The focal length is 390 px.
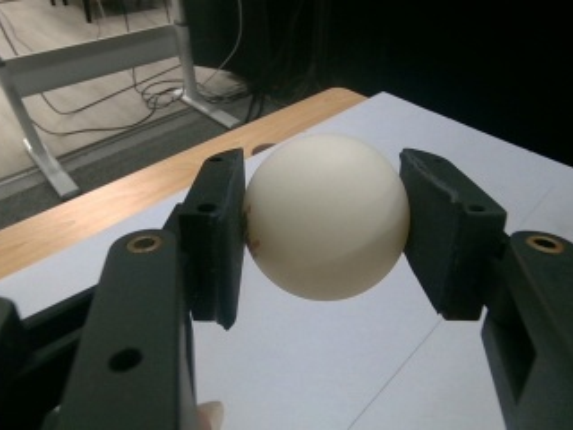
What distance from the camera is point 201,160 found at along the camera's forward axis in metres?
0.545

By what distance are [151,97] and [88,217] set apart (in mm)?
1964

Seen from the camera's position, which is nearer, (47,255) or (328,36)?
(47,255)

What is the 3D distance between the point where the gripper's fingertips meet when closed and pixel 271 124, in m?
0.534

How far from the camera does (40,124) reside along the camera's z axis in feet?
6.474

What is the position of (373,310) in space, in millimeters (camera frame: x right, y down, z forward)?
(74, 82, 331)

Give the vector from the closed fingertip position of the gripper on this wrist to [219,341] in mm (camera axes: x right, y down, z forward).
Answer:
(-60, 104, 198)

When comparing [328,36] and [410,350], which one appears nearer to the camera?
[410,350]

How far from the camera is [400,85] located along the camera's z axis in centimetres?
145.8

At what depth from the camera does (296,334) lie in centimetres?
31.2

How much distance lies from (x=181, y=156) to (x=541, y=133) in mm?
1015

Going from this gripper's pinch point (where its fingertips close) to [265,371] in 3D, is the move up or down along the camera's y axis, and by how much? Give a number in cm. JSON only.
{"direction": "down", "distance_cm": 12.1}

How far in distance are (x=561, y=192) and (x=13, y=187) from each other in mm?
1820

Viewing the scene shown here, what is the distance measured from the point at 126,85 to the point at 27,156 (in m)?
0.811

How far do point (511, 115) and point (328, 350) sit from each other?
112.1 centimetres

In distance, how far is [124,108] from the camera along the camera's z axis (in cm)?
212.5

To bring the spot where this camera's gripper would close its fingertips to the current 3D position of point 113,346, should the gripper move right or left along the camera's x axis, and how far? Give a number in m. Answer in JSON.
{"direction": "left", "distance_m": 0.031}

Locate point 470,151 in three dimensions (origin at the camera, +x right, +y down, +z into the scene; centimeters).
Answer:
(25.4, -8.8, 53.0)

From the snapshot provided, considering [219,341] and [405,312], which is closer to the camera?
[219,341]

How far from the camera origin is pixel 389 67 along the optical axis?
4.807 feet

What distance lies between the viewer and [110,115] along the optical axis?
2.063m

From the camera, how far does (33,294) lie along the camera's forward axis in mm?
342

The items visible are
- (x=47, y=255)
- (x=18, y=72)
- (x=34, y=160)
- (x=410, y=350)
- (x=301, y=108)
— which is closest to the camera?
(x=410, y=350)

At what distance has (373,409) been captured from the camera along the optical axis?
26.8 centimetres

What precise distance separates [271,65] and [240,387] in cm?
186.4

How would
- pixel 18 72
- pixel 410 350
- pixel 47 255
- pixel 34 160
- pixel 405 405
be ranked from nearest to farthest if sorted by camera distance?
pixel 405 405 → pixel 410 350 → pixel 47 255 → pixel 18 72 → pixel 34 160

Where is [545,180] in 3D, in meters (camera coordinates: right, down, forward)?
(0.329, -0.044, 0.483)
